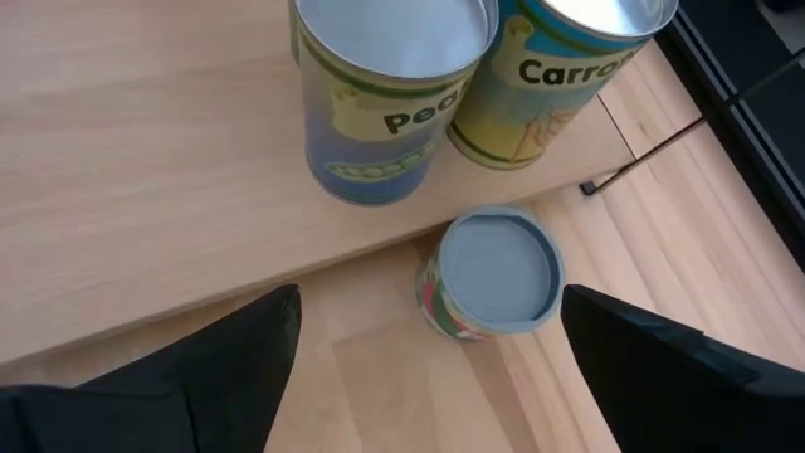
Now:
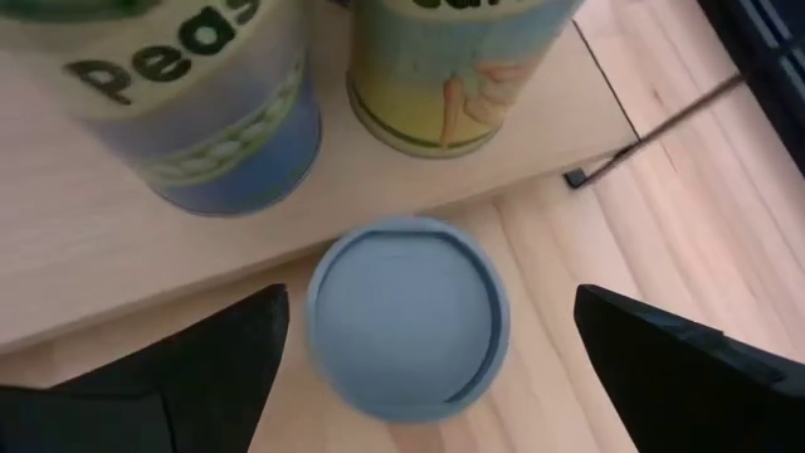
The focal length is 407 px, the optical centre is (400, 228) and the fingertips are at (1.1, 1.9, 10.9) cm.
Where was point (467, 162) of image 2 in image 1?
[524, 173]
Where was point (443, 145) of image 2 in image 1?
[512, 160]
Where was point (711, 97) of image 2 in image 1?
[682, 132]
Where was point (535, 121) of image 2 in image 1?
[566, 146]
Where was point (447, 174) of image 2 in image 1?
[511, 180]
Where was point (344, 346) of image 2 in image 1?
[464, 287]
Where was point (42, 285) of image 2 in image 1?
[255, 250]
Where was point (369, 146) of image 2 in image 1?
[461, 161]
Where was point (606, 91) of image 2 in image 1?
[612, 126]
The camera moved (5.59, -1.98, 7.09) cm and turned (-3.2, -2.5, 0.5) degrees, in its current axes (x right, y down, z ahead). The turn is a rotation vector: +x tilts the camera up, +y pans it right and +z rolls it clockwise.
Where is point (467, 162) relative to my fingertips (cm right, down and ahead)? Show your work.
Same point in image 1: (524, 173)
Lens distortion: small
Corrected for the turn = (524, 173) rotated by (3.2, 2.5, -0.5) degrees = (544, 147)
Shift in x = 544 - 467 = 77 px
Pixels from centre = 544 - 400 = 144 px
Depth = (focal length · move right - pixels from centre · move ahead) / shift = (407 · 5.59 - 144 · 7.09) / 77 = (2275.13 - 1020.96) / 77 = 1254.17 / 77 = 16.3 cm
Right of the camera = (x - centre x) · depth / focal length = (467 - 400) · 16.3 / 407 = 2.7 cm
Down from the camera = (y - centre y) · depth / focal length = (162 - 228) · 16.3 / 407 = -2.6 cm
Offset = (right, down, depth) - fingertips = (2.7, -2.6, 16.3) - (1.1, 1.9, 10.9) = (1.6, -4.5, 5.4) cm
Between the fingers? no
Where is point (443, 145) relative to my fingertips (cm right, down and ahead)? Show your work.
Same point in image 1: (512, 160)
Lens distortion: small
Corrected for the turn = (512, 160) rotated by (3.2, 2.5, -0.5) degrees = (532, 134)
Shift in x = 532 - 443 = 89 px
Pixels from centre = 532 - 400 = 132 px
Depth = (focal length · move right - pixels from centre · move ahead) / shift = (407 · 5.59 - 132 · 7.09) / 89 = (2275.13 - 935.88) / 89 = 1339.25 / 89 = 15.0 cm
Right of the camera = (x - centre x) · depth / focal length = (443 - 400) · 15.0 / 407 = 1.6 cm
Down from the camera = (y - centre y) · depth / focal length = (145 - 228) · 15.0 / 407 = -3.1 cm
Offset = (right, down, depth) - fingertips = (1.6, -3.1, 15.0) - (1.1, 1.9, 10.9) = (0.5, -5.0, 4.1) cm
Between the fingers? no
